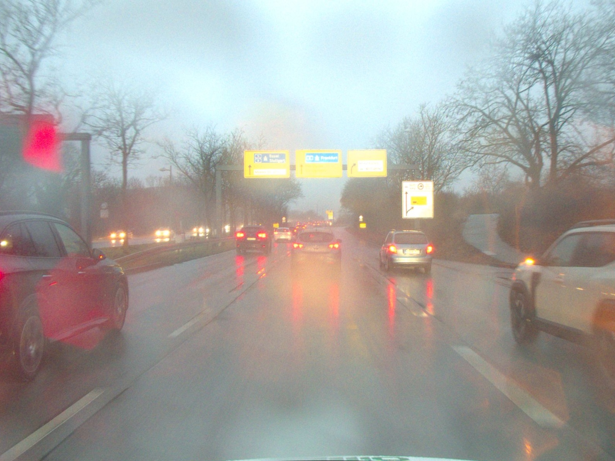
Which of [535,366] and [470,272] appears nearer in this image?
[535,366]

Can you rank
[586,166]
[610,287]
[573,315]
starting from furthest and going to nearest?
[586,166] → [573,315] → [610,287]

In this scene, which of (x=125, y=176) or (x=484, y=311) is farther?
(x=484, y=311)

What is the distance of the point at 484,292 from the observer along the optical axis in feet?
152

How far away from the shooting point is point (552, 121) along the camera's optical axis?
3180 cm

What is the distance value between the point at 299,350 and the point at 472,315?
13278 millimetres

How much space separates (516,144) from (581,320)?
24.7 meters

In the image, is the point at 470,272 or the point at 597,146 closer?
the point at 597,146

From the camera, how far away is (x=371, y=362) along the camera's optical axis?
154 ft

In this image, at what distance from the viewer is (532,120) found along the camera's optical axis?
30286mm

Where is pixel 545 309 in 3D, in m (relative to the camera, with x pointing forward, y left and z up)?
(7.81, -3.03, -0.96)

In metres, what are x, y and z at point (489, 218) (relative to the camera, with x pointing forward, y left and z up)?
(46.34, -13.68, 0.90)

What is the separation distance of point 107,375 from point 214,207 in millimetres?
40947

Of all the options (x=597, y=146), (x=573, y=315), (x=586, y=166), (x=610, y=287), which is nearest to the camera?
(x=610, y=287)

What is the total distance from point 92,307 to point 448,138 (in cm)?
4166

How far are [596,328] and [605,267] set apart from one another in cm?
68

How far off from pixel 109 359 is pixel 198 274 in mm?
39578

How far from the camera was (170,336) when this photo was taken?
8836mm

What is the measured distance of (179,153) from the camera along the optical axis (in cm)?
4658

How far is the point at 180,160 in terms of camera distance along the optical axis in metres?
46.7

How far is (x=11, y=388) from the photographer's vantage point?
5610 millimetres

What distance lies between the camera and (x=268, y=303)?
47.4m

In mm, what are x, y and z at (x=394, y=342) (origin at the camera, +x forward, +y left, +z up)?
(46961, -6605, -8079)
